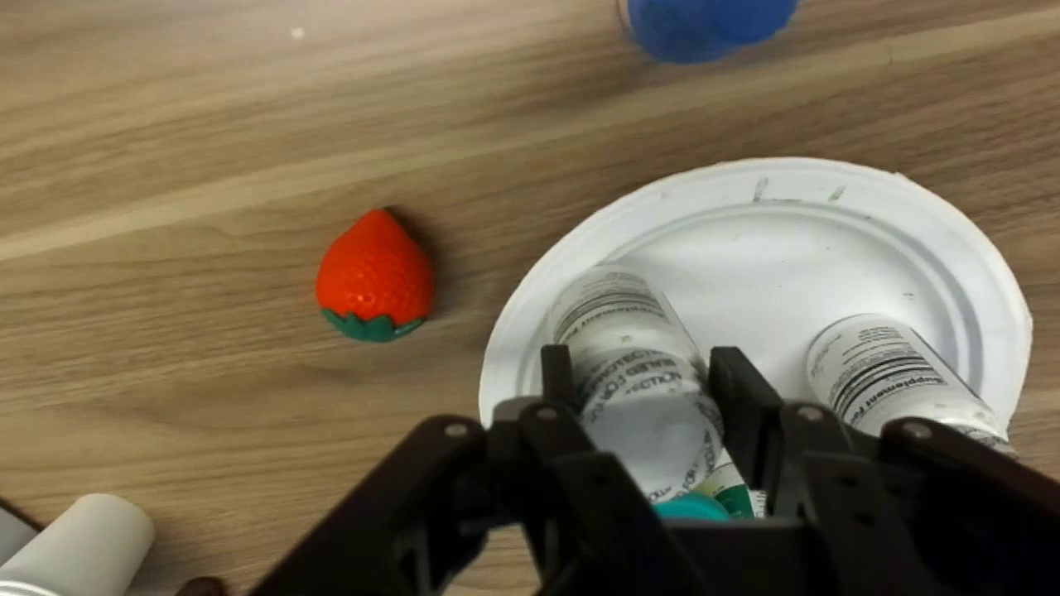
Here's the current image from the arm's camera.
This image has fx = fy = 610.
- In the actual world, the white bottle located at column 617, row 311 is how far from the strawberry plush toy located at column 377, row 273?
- About 0.086 m.
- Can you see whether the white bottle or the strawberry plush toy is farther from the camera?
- Farther: the strawberry plush toy
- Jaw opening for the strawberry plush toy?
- It's about 0.043 m across.
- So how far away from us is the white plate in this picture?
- 0.205 m from the camera.
